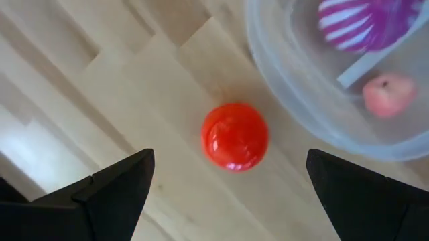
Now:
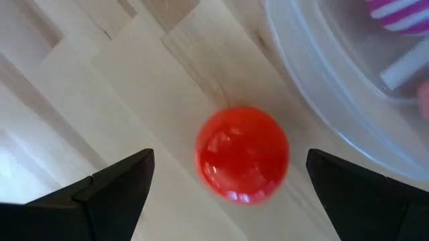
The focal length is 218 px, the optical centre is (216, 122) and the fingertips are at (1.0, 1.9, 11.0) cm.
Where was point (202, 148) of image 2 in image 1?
[206, 135]
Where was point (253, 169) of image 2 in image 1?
[243, 148]
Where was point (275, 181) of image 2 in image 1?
[259, 156]
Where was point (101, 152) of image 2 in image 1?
[128, 139]
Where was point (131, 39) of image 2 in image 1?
[151, 53]
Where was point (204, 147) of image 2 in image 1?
[208, 134]
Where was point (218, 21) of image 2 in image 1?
[217, 39]
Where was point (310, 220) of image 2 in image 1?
[286, 185]
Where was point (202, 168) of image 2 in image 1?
[207, 145]
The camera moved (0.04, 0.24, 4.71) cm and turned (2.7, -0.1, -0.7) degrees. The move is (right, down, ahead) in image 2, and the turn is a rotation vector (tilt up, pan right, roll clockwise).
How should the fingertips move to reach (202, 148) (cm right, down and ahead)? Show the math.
In image 1: (206, 135)
Lens distortion: small
Without the rotation = (206, 135) rotated by (-2.7, 0.1, 0.7) degrees = (206, 145)
Parallax in x = 206 - 202 = 4 px, too small to triangulate
Depth ~ 11.5 cm
Right of the camera = (x - centre x) * depth / focal length = (202 - 216) * 11.5 / 218 = -0.7 cm
Down from the camera = (y - centre y) * depth / focal length = (148 - 122) * 11.5 / 218 = 1.4 cm
From the fingertips = (right, down, depth) - fingertips = (-0.7, 1.4, 11.5) - (1.0, 1.9, 11.0) = (-1.7, -0.5, 0.5) cm
Between the fingers? maybe
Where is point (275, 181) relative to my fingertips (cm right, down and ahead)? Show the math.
In image 1: (259, 156)
Lens distortion: small
Without the rotation = (259, 156) rotated by (-2.7, 0.1, 0.7) degrees = (259, 167)
Parallax in x = 259 - 275 = -16 px
Pixels from centre = 259 - 216 = 43 px
Depth = (focal length * move right - pixels from centre * move ahead) / parallax = (218 * 0.04 - 43 * 4.71) / (-16) = (8.72 - 202.53) / (-16) = -193.81 / (-16) = 12.1 cm
Right of the camera = (x - centre x) * depth / focal length = (275 - 216) * 12.1 / 218 = 3.3 cm
Down from the camera = (y - centre y) * depth / focal length = (181 - 122) * 12.1 / 218 = 3.3 cm
From the fingertips = (right, down, depth) - fingertips = (3.3, 3.3, 12.1) - (1.0, 1.9, 11.0) = (2.3, 1.4, 1.1) cm
Between the fingers? maybe
